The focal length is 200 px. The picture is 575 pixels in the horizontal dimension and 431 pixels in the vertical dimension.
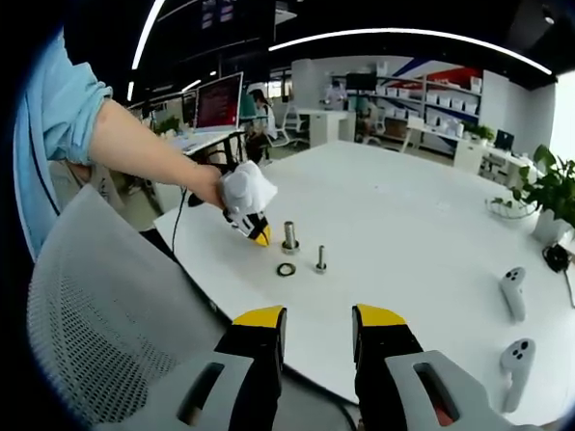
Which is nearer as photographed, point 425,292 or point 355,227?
point 425,292

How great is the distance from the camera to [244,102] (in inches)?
74.30

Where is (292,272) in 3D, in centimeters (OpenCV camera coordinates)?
(0.9, 10.4, 36.5)

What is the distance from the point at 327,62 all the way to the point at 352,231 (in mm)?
6342

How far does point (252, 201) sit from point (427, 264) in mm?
355

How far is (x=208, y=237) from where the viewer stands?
0.478m

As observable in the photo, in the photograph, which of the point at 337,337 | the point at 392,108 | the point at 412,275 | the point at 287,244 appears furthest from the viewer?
the point at 392,108

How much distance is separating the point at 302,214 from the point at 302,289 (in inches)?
9.43

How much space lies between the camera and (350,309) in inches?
11.26

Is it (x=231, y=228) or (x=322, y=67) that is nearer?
(x=231, y=228)

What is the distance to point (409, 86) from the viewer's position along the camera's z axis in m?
3.709

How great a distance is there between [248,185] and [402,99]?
18.367 feet

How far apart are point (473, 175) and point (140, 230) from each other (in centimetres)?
297.0

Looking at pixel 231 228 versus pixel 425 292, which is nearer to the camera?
pixel 425 292

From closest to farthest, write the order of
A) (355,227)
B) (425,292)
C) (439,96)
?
1. (425,292)
2. (355,227)
3. (439,96)

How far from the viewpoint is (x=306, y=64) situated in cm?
494.6

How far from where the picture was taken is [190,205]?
625 millimetres

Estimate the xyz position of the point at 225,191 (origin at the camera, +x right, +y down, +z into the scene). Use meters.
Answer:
(-0.091, -0.035, 0.287)

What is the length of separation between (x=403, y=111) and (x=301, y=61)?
3.408m

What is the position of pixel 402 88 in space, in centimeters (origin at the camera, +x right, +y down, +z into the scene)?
(284.1, -331.8, 386.7)

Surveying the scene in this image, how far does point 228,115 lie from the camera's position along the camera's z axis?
751mm

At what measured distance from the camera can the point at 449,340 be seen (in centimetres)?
19.1

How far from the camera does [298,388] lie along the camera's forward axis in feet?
0.627
